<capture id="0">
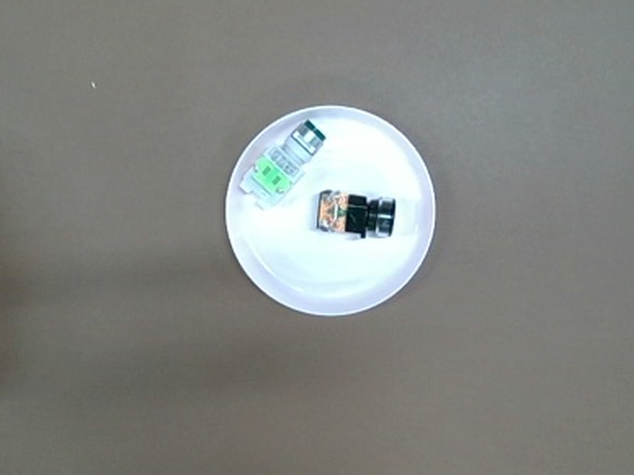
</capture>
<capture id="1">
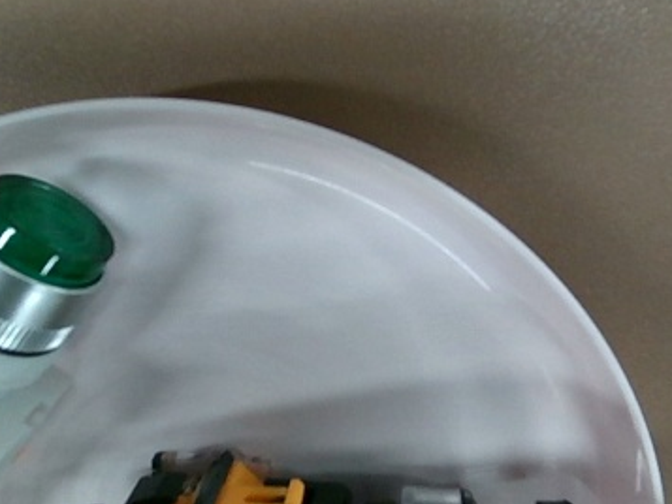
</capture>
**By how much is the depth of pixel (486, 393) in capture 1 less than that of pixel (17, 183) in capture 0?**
440 millimeters

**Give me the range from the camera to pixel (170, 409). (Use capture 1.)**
Approx. 153 millimeters

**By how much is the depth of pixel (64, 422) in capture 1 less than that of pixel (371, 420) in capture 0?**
438 millimeters

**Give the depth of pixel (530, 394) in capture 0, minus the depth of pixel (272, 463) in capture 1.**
429 millimeters

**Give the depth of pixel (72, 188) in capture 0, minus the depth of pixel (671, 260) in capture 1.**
445 millimeters

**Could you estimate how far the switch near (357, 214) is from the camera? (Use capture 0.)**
Approx. 547 millimeters

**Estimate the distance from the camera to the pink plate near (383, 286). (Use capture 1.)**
Approx. 140 millimeters

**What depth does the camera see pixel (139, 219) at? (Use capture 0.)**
Approx. 585 millimeters

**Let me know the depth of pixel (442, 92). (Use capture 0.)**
Approx. 564 millimeters

